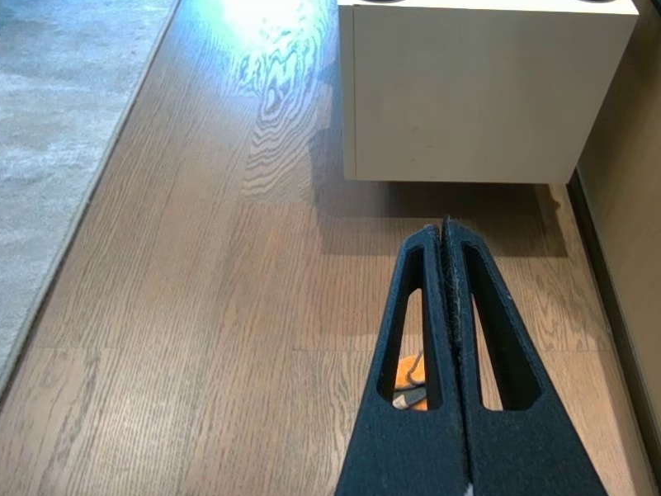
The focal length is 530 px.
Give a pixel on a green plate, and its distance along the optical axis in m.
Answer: Not found.
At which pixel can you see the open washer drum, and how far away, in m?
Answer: Can't see any open washer drum.
